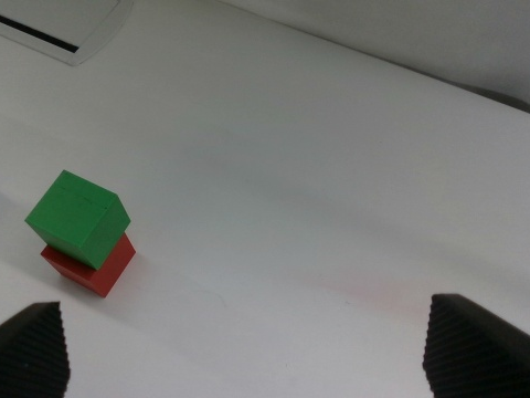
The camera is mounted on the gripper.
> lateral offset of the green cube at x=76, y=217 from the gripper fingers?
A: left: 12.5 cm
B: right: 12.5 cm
A
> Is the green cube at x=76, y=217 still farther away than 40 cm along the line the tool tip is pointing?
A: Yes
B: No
B
